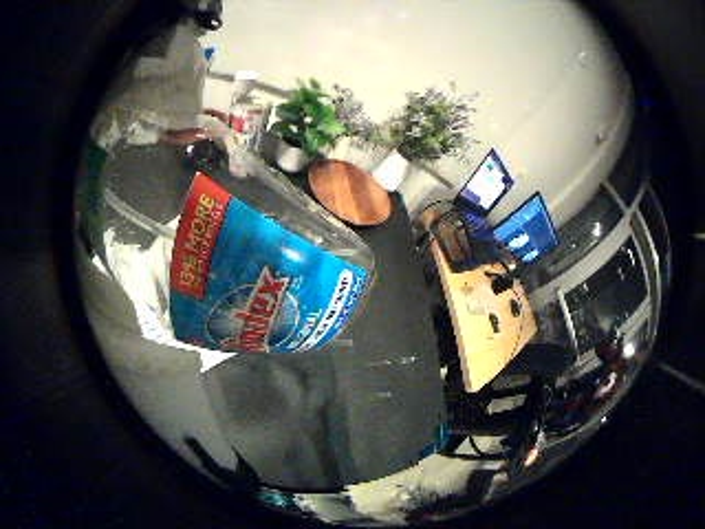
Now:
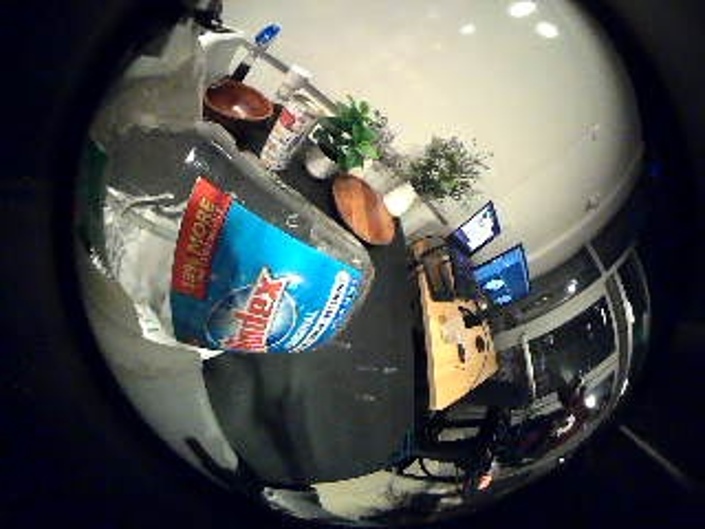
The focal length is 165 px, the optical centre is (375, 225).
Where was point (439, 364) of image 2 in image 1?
[470, 340]
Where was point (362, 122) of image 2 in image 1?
[316, 99]
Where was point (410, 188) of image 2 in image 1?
[398, 156]
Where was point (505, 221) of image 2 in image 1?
[515, 169]
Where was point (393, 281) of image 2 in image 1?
[399, 260]
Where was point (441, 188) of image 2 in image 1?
[430, 146]
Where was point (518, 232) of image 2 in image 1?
[532, 179]
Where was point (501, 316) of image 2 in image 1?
[532, 273]
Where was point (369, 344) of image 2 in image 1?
[378, 336]
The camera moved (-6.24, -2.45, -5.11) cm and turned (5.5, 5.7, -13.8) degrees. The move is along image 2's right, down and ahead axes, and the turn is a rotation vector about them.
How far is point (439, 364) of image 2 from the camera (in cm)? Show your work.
Match in image 1: (470, 340)
Lens distortion: too large to triangulate
Depth by eye: about 44.1 cm
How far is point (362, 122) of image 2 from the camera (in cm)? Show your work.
Match in image 1: (316, 99)
Lens distortion: too large to triangulate
Depth by eye: about 36.5 cm
